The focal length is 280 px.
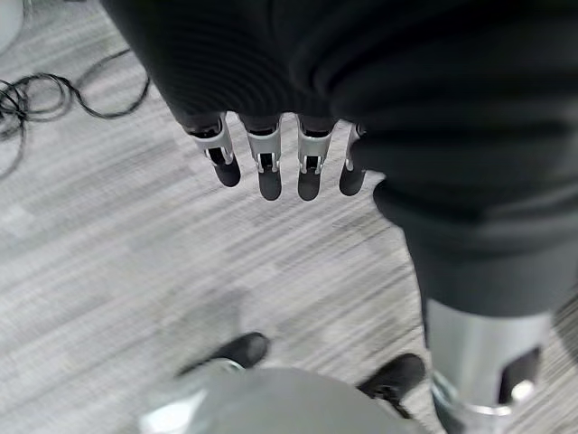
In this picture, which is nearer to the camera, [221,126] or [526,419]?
[221,126]

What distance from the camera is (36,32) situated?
2.026 feet

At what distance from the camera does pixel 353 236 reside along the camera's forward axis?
2.023 ft

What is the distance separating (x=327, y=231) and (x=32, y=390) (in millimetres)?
619

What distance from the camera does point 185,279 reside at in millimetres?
561

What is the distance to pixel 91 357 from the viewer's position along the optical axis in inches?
20.41

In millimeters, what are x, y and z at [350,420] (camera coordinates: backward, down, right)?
(-200, 131, 40)

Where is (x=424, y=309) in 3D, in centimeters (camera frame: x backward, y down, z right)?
(-8.7, 2.3, 4.0)

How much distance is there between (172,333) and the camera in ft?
1.774

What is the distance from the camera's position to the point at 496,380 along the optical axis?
81mm

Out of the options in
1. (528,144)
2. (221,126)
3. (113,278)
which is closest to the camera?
(528,144)

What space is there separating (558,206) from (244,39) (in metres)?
0.071

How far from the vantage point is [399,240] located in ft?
2.065

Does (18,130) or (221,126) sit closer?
(221,126)

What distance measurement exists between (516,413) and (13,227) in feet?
3.585

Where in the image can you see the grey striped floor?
[108,236]

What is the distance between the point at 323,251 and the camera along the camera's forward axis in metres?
0.602

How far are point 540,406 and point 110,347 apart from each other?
0.895 metres
